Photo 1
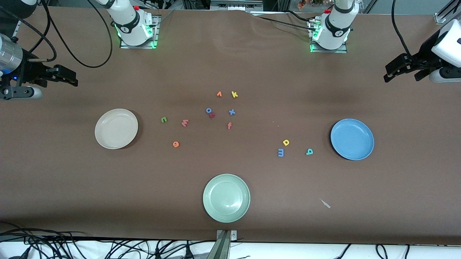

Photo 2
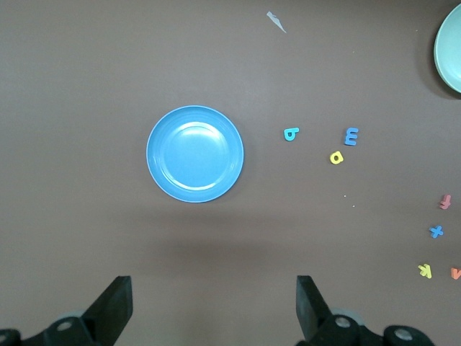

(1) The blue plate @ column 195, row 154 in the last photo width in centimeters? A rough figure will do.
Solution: about 20 centimeters
